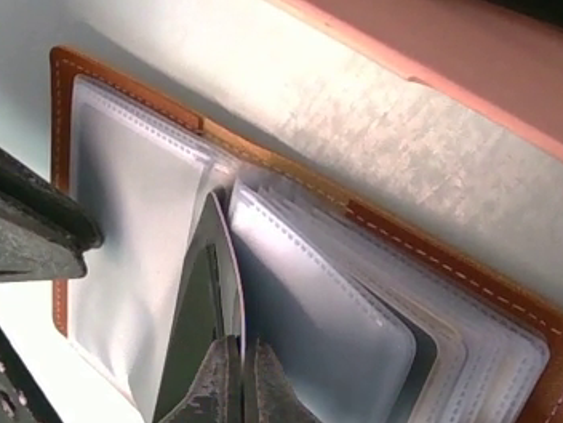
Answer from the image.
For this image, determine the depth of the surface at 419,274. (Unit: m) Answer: 0.132 m.
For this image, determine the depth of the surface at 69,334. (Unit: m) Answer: 0.232 m.
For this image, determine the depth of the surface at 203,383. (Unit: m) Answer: 0.112 m.
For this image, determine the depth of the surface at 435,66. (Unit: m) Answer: 0.085 m.
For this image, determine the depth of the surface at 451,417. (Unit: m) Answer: 0.125 m.
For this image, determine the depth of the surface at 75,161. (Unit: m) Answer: 0.198 m.
